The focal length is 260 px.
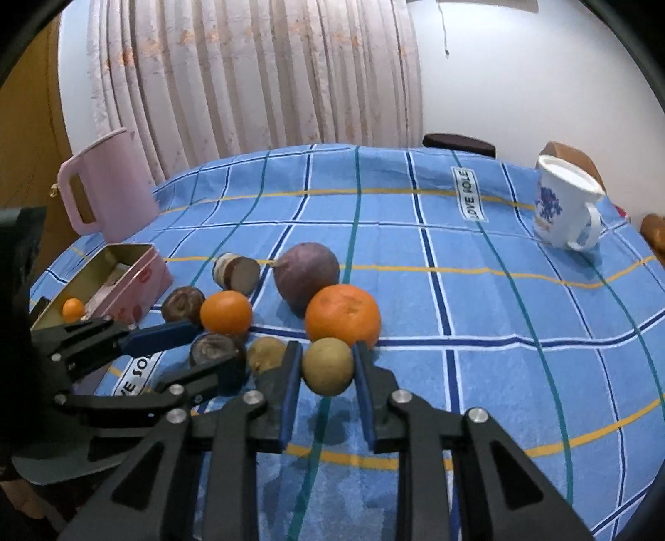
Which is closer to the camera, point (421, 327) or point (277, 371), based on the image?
point (277, 371)

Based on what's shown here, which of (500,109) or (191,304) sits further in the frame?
(500,109)

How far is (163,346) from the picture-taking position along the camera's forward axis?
143 millimetres

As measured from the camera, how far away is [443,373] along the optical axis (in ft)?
0.447

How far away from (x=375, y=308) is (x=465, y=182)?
10.44 inches

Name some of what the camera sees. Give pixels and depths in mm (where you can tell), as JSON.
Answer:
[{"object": "white mug", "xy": [565, 206]}, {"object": "blue checked tablecloth", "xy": [478, 300], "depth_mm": 173}, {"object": "tan round fruit", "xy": [327, 366], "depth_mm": 104}, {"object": "tiny orange", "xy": [73, 309]}, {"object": "purple fruit", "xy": [306, 275], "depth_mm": 166}, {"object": "pink tin", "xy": [144, 277], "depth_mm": 208}]

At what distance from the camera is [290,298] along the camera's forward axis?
6.91 inches

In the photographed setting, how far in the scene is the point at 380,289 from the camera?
0.200 m

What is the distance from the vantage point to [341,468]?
0.105 m

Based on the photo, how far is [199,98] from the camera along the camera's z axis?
0.774 meters

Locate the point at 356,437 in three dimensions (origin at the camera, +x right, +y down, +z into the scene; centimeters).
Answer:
(1.7, 8.1, 11.8)

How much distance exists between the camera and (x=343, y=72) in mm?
1211

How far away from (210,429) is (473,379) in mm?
142

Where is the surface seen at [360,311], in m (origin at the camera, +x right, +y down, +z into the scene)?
(0.020, 0.015, 0.144)

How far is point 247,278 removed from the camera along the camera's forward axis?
211 millimetres

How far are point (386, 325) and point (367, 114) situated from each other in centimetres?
188.5

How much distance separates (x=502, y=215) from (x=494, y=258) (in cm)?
11.7

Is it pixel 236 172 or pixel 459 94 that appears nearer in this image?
pixel 236 172
